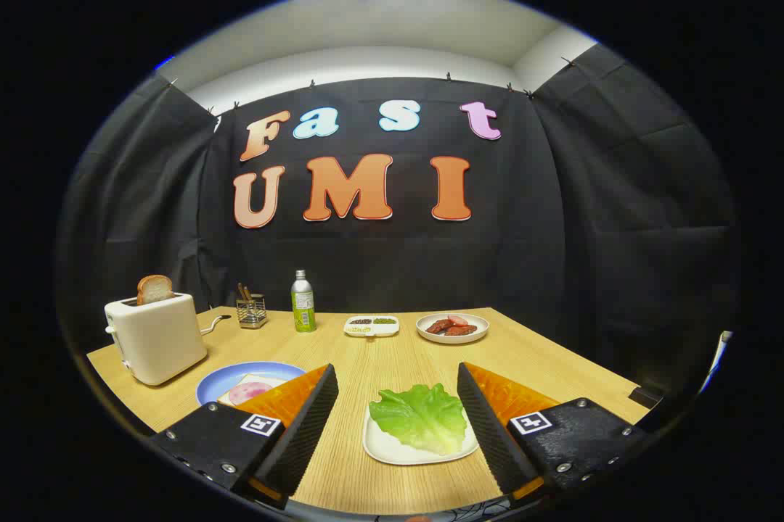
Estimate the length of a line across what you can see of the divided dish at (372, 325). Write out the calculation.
Actual size ≈ 16.3 cm
Edge pixels: (344, 325), (399, 325)
Size in the image = 399 - 344 = 55 px
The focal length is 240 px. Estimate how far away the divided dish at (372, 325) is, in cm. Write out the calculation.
Distance = focal length × actual size / size in the image = 240 × 16.3 / 55 = 71.1 cm
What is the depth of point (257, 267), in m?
0.959
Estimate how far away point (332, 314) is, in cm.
83.6
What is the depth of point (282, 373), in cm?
34.3
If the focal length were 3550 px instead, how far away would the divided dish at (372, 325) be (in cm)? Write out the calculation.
Distance = focal length × actual size / size in the image = 3550 × 16.3 / 55 = 1052.1 cm
